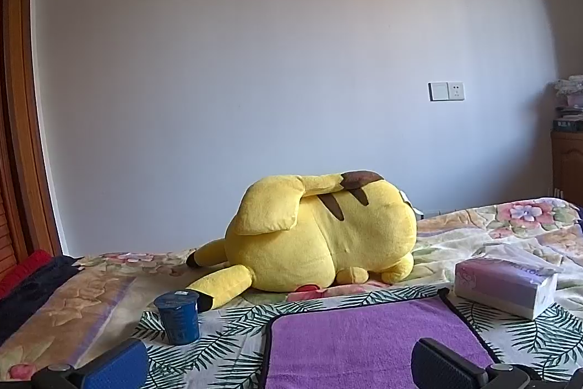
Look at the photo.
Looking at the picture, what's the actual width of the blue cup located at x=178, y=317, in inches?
Around 2.3 inches across.
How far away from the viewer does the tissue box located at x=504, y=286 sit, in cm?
It's 55.2 centimetres away.
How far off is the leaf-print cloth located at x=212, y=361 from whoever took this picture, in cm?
The depth is 53.8 centimetres.
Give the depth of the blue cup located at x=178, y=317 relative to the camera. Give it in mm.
Approximately 574 millimetres.
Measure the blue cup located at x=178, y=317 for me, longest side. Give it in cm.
It comes to about 8.2 centimetres.
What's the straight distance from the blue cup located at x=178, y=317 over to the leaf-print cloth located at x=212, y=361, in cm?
It's about 8.5 centimetres.
